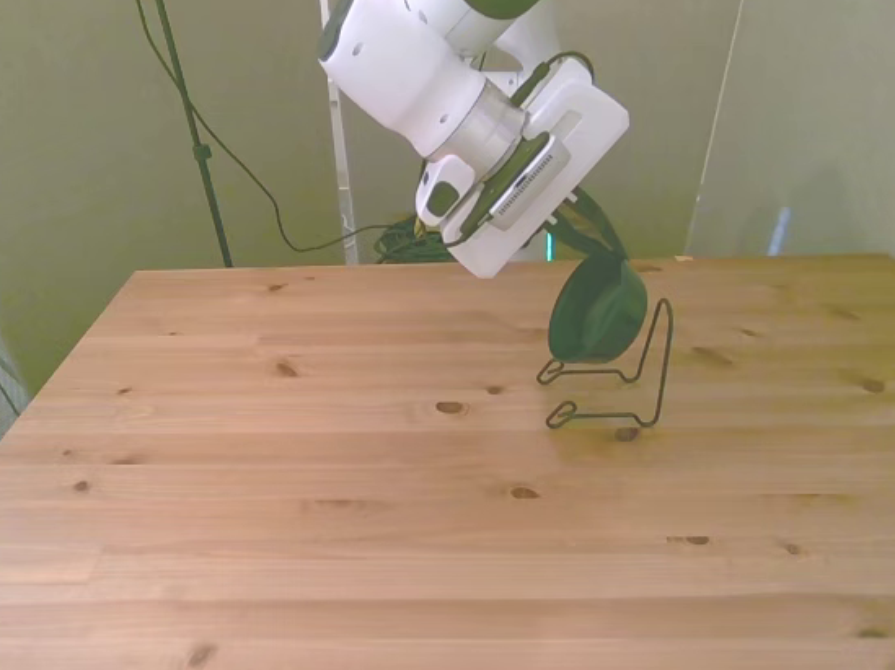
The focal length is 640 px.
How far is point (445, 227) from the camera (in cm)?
58.3
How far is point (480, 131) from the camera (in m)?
0.528
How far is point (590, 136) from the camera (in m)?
0.561
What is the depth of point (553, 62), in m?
0.543
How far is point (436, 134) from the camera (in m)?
0.532
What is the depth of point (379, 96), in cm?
51.7
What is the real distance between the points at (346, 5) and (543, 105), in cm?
18.0
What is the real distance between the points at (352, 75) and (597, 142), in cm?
21.9
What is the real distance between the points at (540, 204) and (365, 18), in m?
0.219
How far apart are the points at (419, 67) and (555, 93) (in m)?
0.121
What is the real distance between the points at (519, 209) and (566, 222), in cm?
5.1
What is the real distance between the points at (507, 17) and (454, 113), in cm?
9.2
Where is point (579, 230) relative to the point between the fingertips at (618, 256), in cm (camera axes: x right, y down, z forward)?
-4.6, -2.2, -2.8
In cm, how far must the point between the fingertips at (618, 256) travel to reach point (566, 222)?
7.3
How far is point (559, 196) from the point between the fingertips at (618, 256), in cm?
10.0
